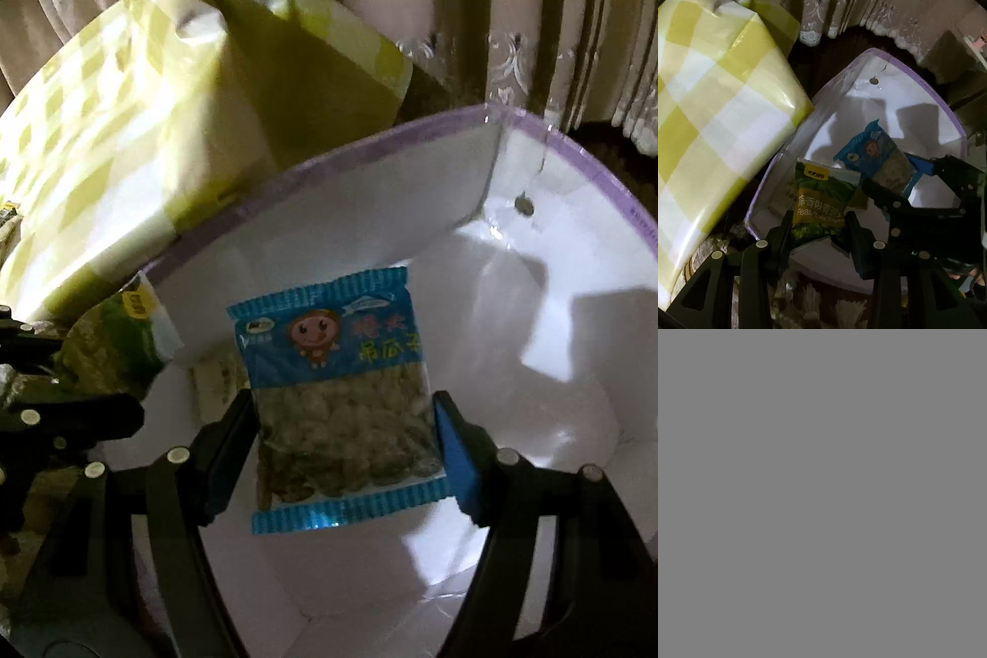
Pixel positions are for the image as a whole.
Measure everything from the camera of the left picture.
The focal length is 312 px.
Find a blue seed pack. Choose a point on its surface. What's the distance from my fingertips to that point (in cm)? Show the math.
Where the fingertips would meet: at (346, 402), depth ≈ 12.9 cm
Blue seed pack: at (335, 385), depth ≈ 10.9 cm
Forward = object depth − fingertip depth = 10.9 − 12.9 = -2.0 cm
Right of the fingertips ≈ -0.4 cm
Down from the fingertips ≈ -1.2 cm
Straight-line distance = √(forward² + right² + down²) = √((-2.0)² + (-0.4)² + (-1.2)²) = 2.4 cm
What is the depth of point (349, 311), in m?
0.121
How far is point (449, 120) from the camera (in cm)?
14.4
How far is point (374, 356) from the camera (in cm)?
11.3
